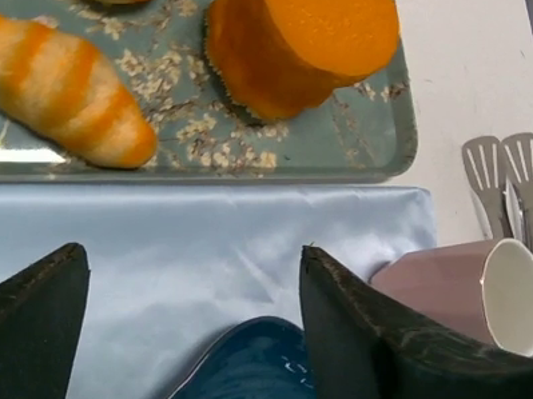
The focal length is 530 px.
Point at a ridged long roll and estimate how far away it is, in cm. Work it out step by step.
Position in the image: (54, 88)
Edges: (32, 128), (84, 40)
Apparent span = sqrt((84 - 32)^2 + (128 - 40)^2) = 102 px
True span: about 6.0 cm
Depth = focal length * true span / apparent span = 530 * 6.0 / 102 = 31.2 cm
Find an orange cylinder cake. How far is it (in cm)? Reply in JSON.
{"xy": [301, 22], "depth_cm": 33.2}
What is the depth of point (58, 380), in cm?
12.3
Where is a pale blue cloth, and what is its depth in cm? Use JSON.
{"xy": [195, 220], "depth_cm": 36.3}
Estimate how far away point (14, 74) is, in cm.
28.5
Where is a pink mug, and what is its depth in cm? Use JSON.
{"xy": [474, 294], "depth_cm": 35.2}
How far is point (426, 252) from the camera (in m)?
0.41
